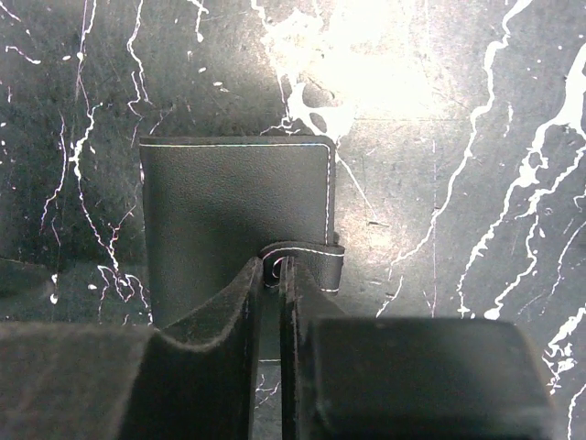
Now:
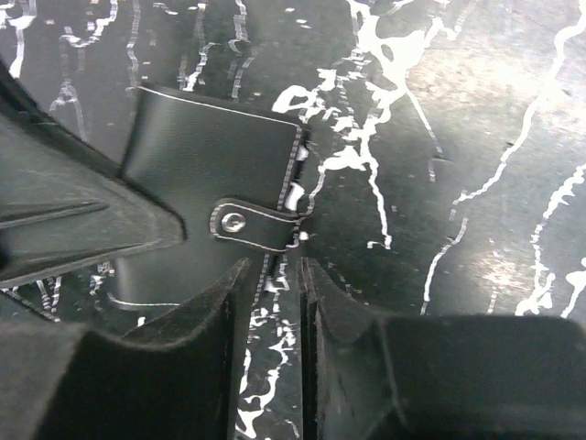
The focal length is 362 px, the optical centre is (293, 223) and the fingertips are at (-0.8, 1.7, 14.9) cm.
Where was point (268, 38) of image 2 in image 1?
[178, 101]
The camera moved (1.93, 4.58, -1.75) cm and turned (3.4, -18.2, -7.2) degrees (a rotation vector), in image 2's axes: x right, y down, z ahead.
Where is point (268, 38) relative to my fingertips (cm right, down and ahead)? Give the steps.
Same point in image 1: (178, 101)
Lens distortion: small
Corrected for the turn = (178, 101) rotated by (-3.4, 18.2, 7.2) degrees = (311, 123)
Shift in y = 123 − 38 = 85 px
Pixels from centre = 123 − 223 = -100 px
Depth = (focal length × move down − pixels from centre × move ahead) ÷ shift = (362 × 4.58 − (-100) × (-1.75)) ÷ 85 = (1657.96 − 175) ÷ 85 = 1482.96 ÷ 85 = 17.4 cm
Right of the camera = (x − centre x) × depth ÷ focal length = (268 − 293) × 17.4 ÷ 362 = -1.2 cm
Down from the camera = (y − centre y) × depth ÷ focal length = (38 − 223) × 17.4 ÷ 362 = -8.9 cm
From the fingertips = (right, down, depth) − fingertips = (-1.2, -8.9, 17.4) − (-0.8, 1.7, 14.9) = (-0.4, -10.6, 2.5) cm
Between the fingers? no
